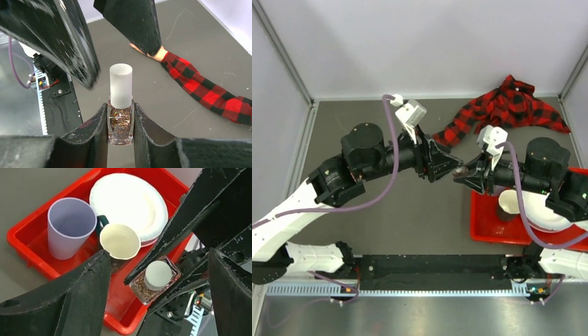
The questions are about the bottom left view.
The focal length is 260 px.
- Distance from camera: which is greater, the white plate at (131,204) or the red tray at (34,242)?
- the white plate
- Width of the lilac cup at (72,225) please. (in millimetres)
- roughly 83 millimetres
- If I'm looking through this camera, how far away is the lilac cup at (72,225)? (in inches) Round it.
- roughly 21 inches
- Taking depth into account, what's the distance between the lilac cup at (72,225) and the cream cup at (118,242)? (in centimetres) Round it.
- roughly 11 centimetres
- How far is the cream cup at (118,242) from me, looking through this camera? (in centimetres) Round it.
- roughly 51 centimetres
